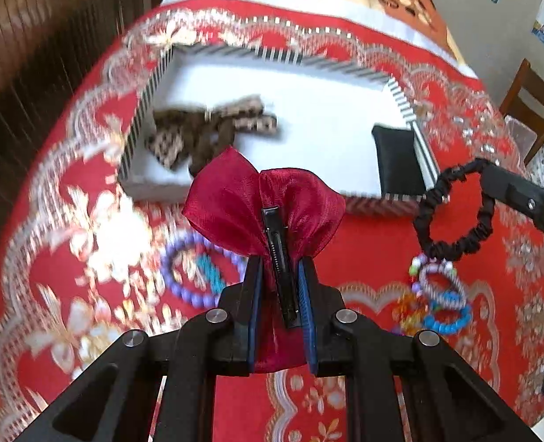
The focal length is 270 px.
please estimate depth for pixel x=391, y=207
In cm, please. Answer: Estimated at 25.2 cm.
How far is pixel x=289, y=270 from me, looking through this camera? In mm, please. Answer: About 115 mm.
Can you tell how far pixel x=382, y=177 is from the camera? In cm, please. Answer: The camera is 27.4 cm from pixel x=382, y=177.
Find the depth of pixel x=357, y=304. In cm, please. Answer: I'd say 22.4 cm.
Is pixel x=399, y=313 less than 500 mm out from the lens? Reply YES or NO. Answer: YES.
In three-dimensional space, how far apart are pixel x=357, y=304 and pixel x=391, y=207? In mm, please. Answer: It's about 101 mm.
